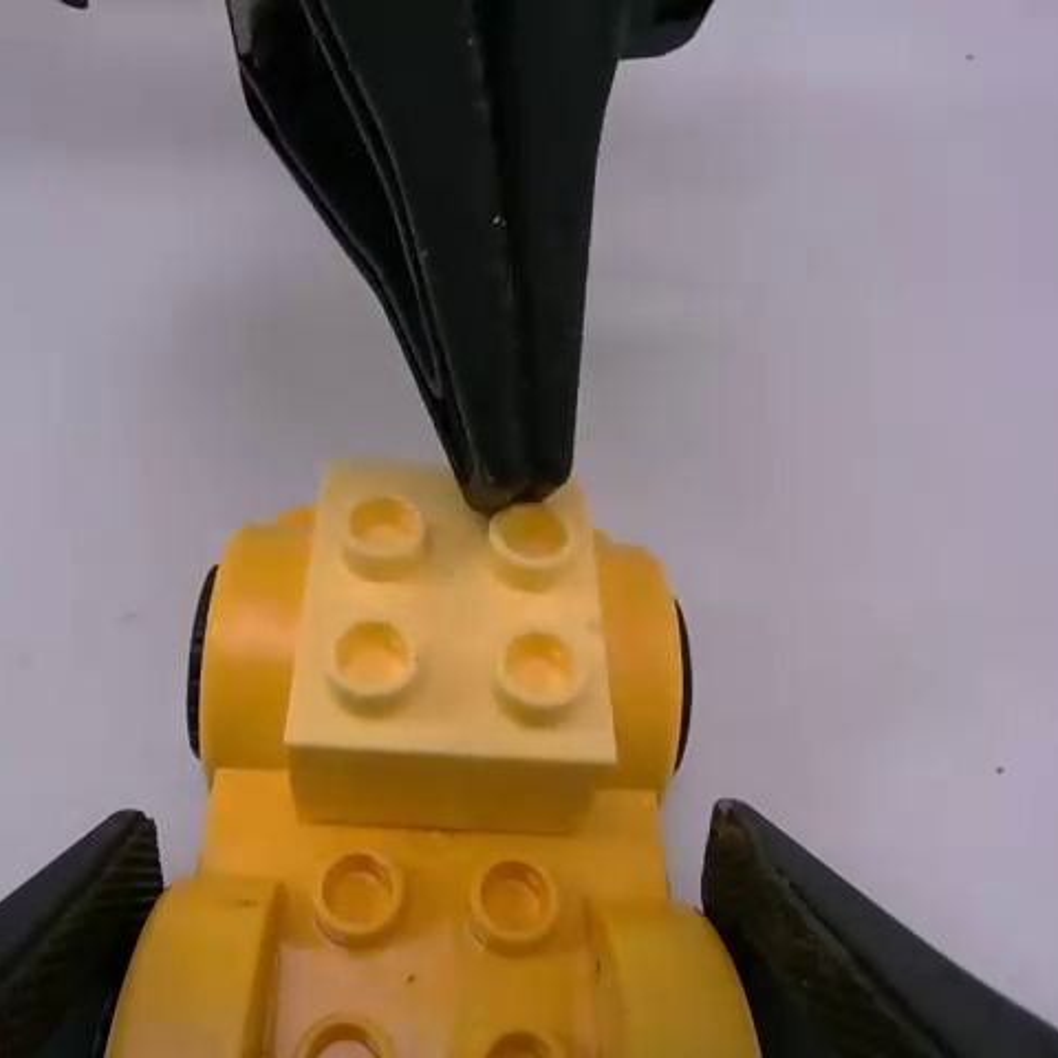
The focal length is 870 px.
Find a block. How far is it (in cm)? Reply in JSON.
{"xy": [450, 677], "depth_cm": 8.6}
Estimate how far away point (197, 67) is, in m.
0.275
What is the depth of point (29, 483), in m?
0.155
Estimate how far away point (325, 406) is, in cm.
17.1
